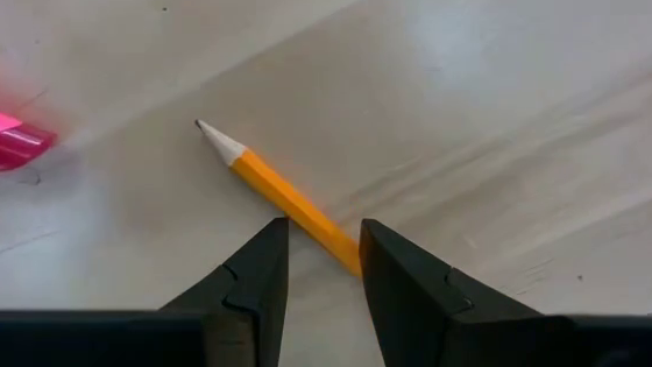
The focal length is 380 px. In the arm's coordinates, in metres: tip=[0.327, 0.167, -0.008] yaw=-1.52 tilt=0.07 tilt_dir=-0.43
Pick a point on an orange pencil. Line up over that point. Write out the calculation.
Orange pencil: pixel (284, 195)
Where the gripper would land: (330, 235)
Error right in the image ≈ -0.013 m
Error up in the image ≈ 0.014 m
Image right, in the arm's axes = (cos(yaw), sin(yaw)) = (cos(-1.52), sin(-1.52)) = (0.051, -0.999)
Image up, in the arm's axes = (-sin(yaw), cos(yaw)) = (0.999, 0.051)
Move = error right × image right + error up × image up = -0.013 × (0.051, -0.999) + 0.014 × (0.999, 0.051) = (0.013, 0.014) m
Goal = tip + move = (0.327, 0.167) + (0.013, 0.014) = (0.340, 0.181) m
Distance to move = √(0.013² + 0.014²) = 0.019 m
Lined up to begin with (within 0.02 m)? 0.019 < 0.02, so yes
